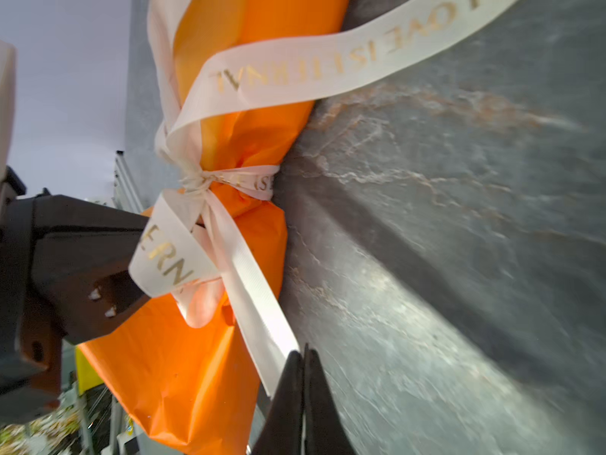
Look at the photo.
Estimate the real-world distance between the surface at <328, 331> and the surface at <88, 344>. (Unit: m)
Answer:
Approx. 0.155 metres.
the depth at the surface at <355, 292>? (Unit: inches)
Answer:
Approx. 5.6 inches.
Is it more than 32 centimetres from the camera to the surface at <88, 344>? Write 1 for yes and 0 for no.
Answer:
0
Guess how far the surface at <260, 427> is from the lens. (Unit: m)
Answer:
Approx. 0.224 metres.
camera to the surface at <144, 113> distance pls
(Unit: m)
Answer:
Approx. 0.405 metres.
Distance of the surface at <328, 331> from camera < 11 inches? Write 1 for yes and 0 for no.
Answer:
1
